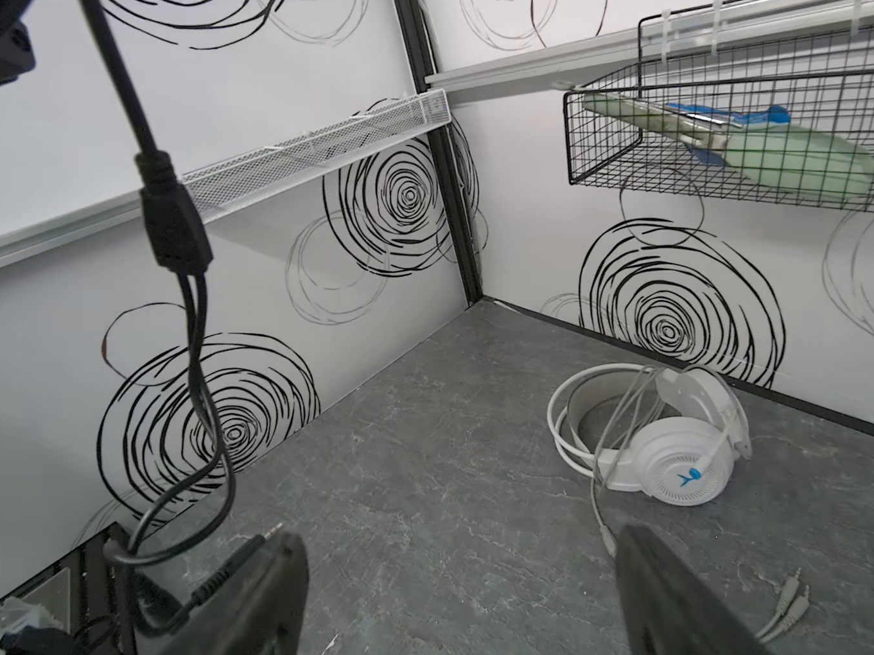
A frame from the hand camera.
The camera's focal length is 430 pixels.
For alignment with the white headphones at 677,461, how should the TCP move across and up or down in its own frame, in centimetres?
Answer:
You'd move 22.0 cm right and 23.8 cm down.
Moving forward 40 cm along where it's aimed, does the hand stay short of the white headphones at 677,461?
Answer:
no
